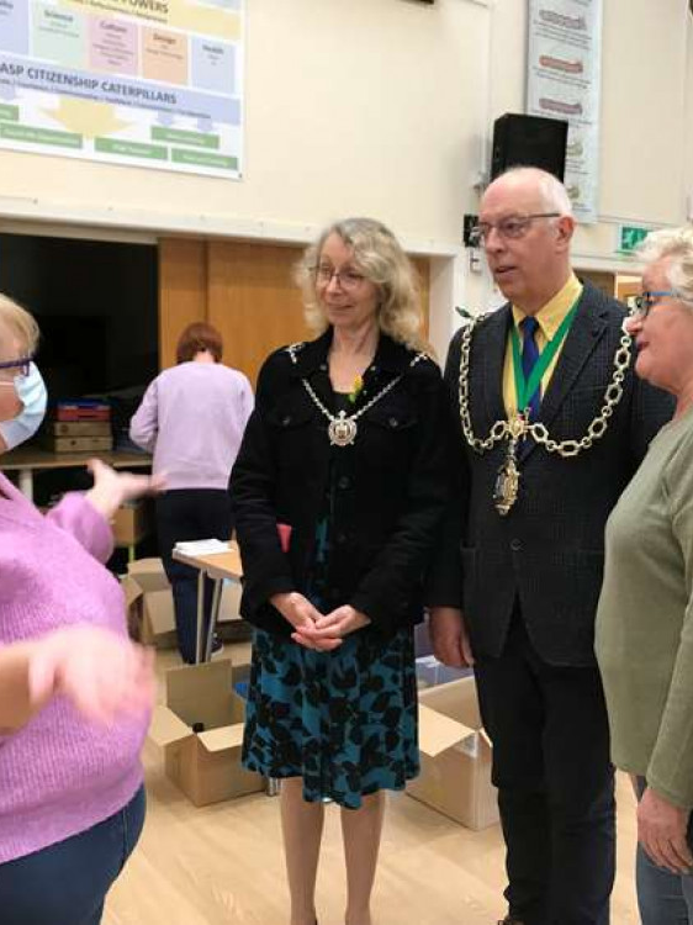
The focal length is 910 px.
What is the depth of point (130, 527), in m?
4.344
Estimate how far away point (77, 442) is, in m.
4.898
